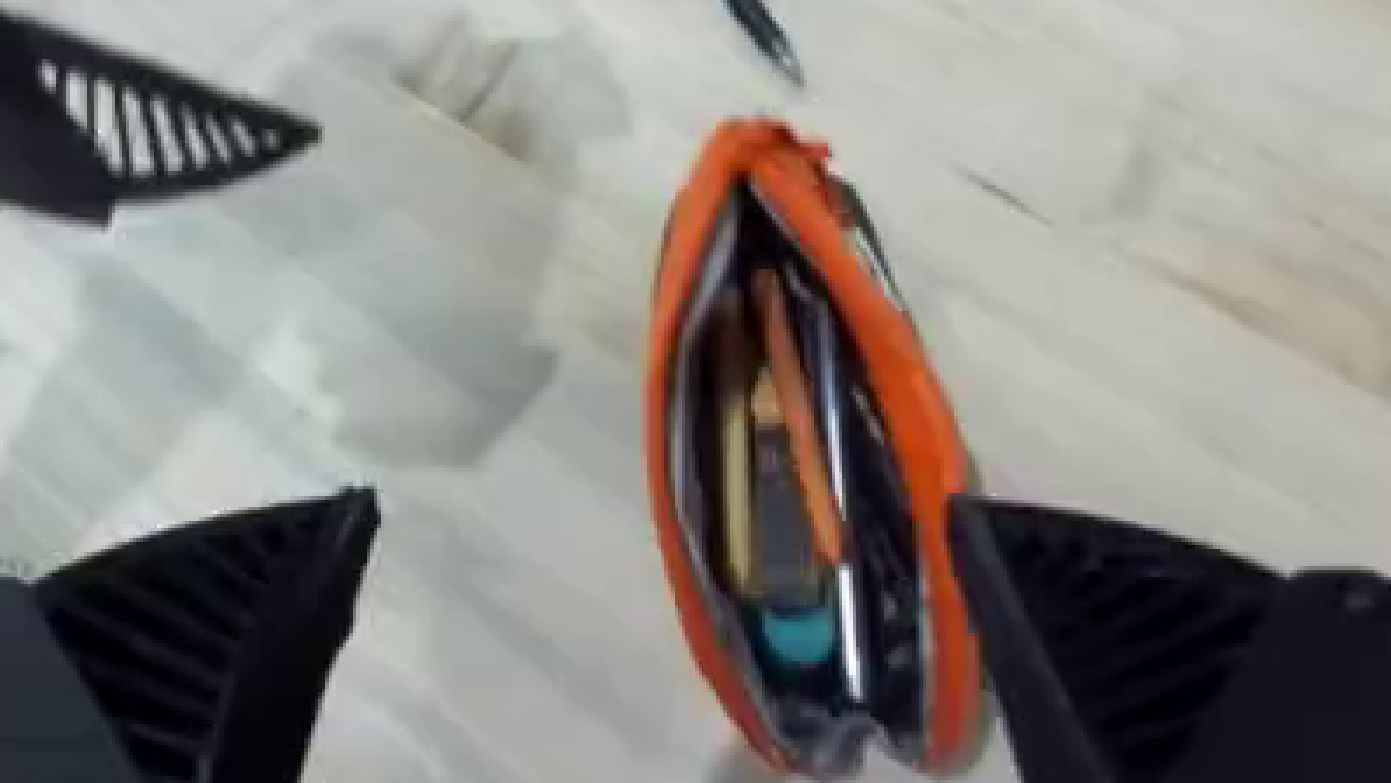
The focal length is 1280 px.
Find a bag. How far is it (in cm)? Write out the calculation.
Position in the image: (809, 456)
Endpoints: (794, 138), (825, 777)
Apparent span = √((825 - 794)² + (777 - 138)²) = 640 px
Physical span ≈ 20.8 cm
Distance from the camera = focal length × physical span / apparent span = 1280 × 20.8 / 640 = 41.6 cm
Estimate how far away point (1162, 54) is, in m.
0.49
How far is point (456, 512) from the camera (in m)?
0.50
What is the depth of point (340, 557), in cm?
16.9
